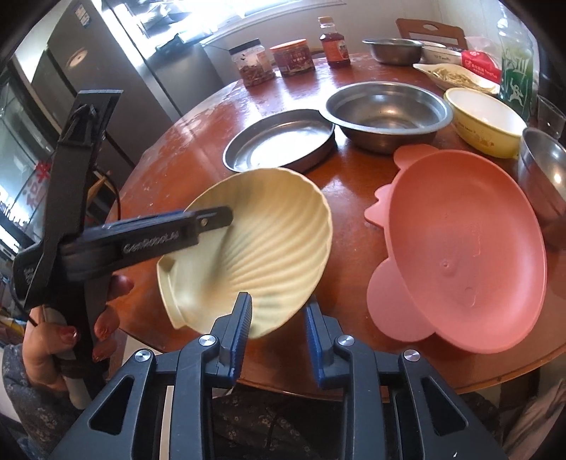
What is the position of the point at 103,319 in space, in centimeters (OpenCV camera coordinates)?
(-11.9, 5.3, 10.5)

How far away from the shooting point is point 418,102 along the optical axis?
181mm

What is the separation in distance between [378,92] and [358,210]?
182 mm

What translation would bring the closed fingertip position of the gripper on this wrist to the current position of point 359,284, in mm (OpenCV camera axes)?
(52, -8, 6)

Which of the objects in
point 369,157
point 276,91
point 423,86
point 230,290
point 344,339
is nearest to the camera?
point 344,339

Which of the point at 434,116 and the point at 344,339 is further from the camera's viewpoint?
the point at 434,116

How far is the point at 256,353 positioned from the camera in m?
0.133

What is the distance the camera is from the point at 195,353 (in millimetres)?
70

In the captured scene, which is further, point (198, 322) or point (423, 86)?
point (423, 86)

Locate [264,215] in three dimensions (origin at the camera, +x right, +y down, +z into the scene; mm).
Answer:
(-13, -22, 180)

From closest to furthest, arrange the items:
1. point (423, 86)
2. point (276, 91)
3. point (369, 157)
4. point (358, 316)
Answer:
point (358, 316), point (369, 157), point (423, 86), point (276, 91)

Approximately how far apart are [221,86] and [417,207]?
4.913 ft

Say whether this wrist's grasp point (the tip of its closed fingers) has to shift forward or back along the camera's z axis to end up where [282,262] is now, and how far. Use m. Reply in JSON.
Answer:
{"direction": "forward", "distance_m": 0.023}

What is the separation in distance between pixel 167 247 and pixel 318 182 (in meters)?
0.145

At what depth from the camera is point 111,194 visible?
1344 millimetres

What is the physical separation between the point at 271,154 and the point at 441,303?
0.232 m

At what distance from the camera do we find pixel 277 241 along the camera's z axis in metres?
0.163

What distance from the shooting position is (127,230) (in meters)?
0.091

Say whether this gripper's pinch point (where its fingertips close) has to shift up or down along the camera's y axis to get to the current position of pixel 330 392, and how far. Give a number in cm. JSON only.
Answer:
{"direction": "down", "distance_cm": 5.2}

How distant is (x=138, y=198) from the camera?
0.337 meters

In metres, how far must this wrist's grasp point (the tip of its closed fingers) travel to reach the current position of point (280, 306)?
0.005

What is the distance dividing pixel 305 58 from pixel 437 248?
1.820 ft

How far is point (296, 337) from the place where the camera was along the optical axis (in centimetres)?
13.1

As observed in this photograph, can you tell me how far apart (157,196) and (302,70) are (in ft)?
1.521

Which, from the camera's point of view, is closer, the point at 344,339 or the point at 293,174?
the point at 344,339

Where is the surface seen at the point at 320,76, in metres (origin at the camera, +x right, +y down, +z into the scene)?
(0.094, -0.376, 0.387)

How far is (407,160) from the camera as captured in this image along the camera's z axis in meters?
0.141
